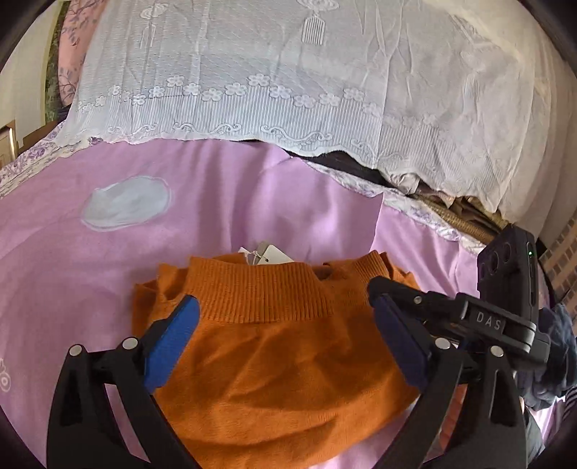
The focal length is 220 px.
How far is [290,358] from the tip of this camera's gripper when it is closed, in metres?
0.062

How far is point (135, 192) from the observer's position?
0.286 meters

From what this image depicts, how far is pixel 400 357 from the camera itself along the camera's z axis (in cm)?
7.5

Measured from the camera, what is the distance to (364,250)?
0.319m

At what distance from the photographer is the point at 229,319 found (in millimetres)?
167

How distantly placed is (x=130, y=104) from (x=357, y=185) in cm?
64.5

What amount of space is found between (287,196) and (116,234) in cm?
26.8

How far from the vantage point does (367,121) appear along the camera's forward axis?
0.479 m

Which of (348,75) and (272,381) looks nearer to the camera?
(272,381)

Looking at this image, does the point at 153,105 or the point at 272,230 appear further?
the point at 153,105

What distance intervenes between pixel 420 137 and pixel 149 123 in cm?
71.2

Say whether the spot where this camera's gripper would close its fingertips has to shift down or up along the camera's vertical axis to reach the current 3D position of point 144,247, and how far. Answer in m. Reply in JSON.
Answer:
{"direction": "up", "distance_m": 0.023}

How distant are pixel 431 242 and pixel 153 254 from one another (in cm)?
47.4

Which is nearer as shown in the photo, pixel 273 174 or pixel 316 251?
pixel 316 251

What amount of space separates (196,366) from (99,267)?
0.504 feet

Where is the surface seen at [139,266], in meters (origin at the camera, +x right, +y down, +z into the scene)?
(-0.156, 0.031, 0.197)

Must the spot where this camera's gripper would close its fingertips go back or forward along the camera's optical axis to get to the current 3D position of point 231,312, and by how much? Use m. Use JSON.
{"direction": "forward", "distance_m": 0.040}

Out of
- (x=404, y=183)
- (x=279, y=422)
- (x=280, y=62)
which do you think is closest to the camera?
(x=279, y=422)

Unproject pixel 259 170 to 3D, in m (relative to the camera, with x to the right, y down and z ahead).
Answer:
(-0.049, -0.117, 0.378)

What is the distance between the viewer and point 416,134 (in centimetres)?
46.4

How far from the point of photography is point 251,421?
0.110 meters

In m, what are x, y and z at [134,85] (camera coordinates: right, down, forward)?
(-0.417, -0.415, 0.390)

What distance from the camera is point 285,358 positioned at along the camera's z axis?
0.152 m

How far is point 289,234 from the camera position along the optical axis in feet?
0.944

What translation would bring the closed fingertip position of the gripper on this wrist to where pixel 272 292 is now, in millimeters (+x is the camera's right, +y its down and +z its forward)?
(-12, 14, 61)

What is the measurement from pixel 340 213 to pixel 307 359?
0.285 metres

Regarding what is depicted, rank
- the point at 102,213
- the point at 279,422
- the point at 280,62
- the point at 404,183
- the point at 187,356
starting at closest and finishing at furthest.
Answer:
the point at 279,422
the point at 187,356
the point at 102,213
the point at 280,62
the point at 404,183
